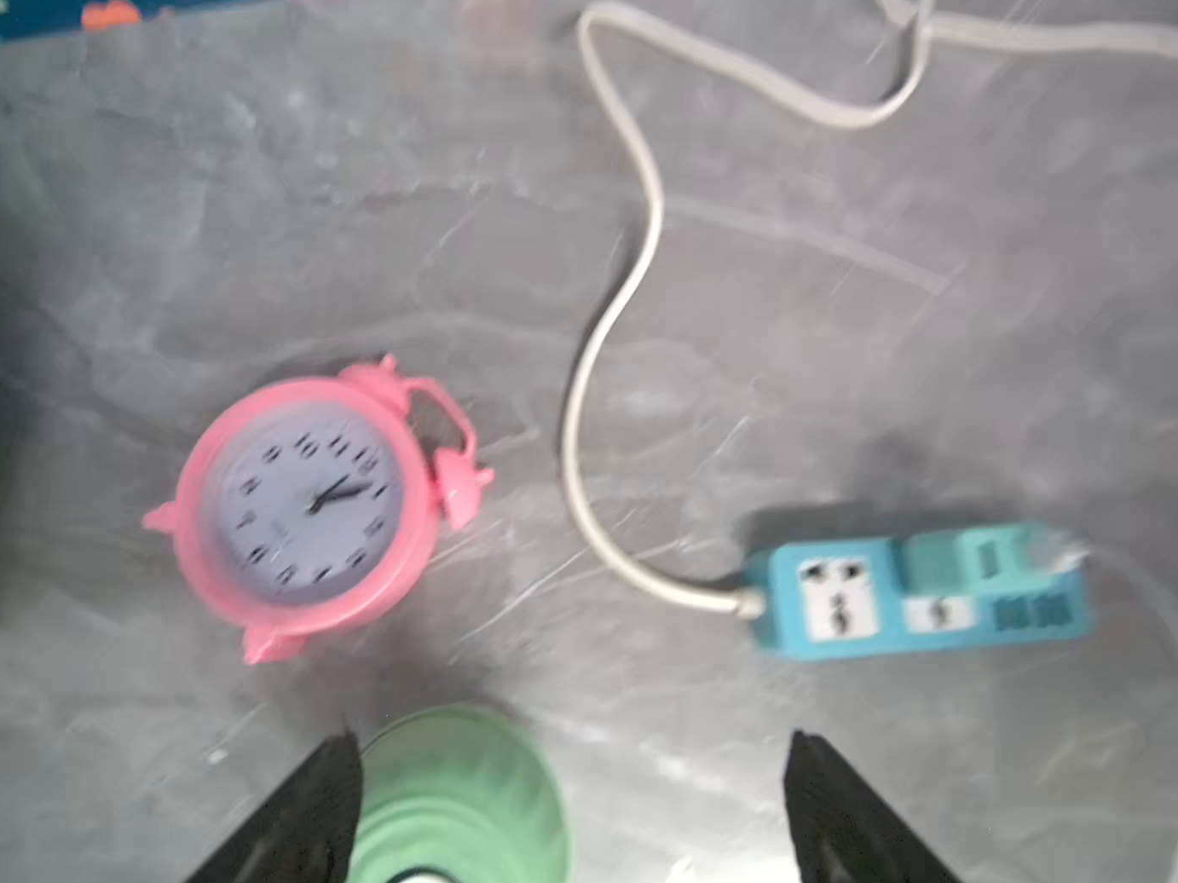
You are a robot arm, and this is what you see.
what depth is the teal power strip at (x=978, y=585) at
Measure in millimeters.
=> The camera is 236mm from the teal power strip at (x=978, y=585).
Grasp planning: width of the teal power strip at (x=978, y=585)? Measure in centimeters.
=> Maybe 5.5cm.
